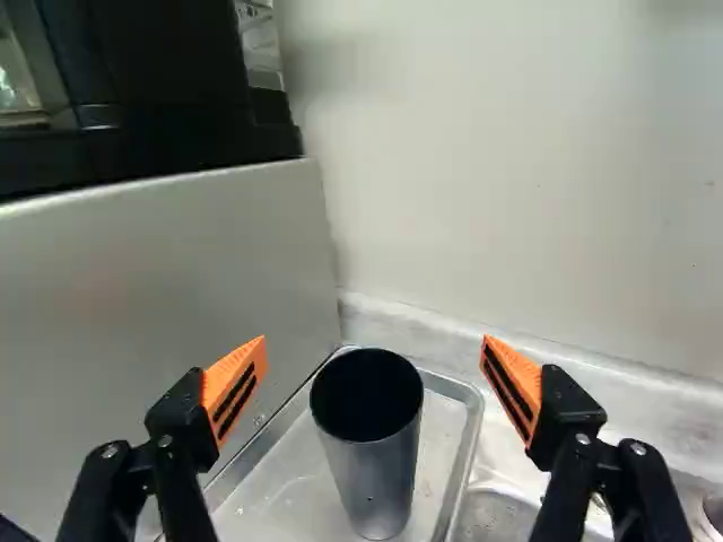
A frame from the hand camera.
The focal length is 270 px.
Between the spot at pixel x=290, y=166 and the spot at pixel x=545, y=424, the one that comes first in depth is the spot at pixel x=545, y=424.
Between the spot at pixel x=296, y=62 and the shallow metal tray at x=272, y=497, the distance is 0.54 meters.
The camera is separated from the shallow metal tray at x=272, y=497 by 0.29 meters.
